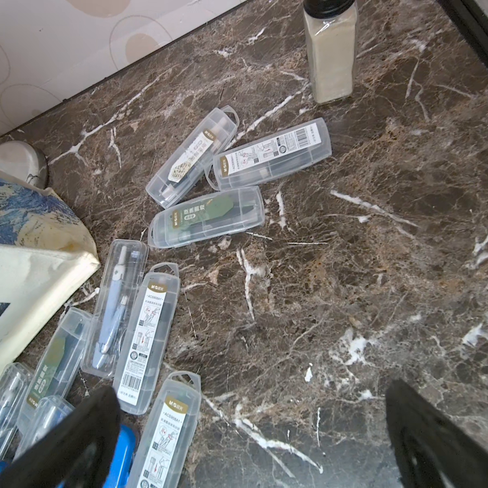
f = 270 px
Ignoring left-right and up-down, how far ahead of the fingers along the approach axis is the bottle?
Around 236 mm to go.
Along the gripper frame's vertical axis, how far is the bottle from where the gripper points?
Looks like 120 mm up.
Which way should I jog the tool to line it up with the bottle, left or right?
Going by the photo, right.
